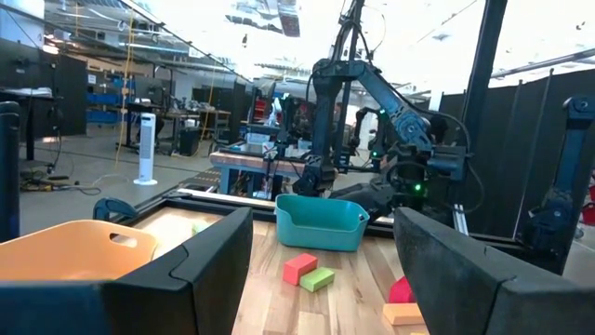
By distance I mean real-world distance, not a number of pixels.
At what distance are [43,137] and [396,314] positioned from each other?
4703mm

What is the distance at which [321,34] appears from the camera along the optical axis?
452.4cm

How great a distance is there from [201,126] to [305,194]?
15.838ft

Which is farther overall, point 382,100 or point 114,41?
point 114,41

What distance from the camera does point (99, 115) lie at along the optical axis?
4881 mm

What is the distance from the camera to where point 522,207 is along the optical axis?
231.2 cm

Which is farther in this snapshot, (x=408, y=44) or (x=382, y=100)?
(x=408, y=44)

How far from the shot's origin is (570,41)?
9.947ft

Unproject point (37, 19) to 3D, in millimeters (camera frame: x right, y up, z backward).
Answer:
(-3450, 1991, -3939)

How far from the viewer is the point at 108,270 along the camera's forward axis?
436 millimetres

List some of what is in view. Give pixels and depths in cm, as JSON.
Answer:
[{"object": "green block", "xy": [317, 279], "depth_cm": 49.2}, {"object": "wooden table", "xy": [349, 288], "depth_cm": 50.6}, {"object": "red block", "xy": [299, 268], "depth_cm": 49.7}, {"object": "teal bin", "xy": [321, 221], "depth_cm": 74.2}, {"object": "orange bin", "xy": [79, 253], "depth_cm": 43.0}]

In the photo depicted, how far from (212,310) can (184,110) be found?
17.449 feet

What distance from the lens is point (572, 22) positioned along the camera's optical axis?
2.941 m

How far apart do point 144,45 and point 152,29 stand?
0.898 feet

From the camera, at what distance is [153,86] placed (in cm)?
473.2

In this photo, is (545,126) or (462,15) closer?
(545,126)

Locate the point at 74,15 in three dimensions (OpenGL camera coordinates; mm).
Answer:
(-3386, 2334, -4496)

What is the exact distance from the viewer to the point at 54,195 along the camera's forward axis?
3017 millimetres
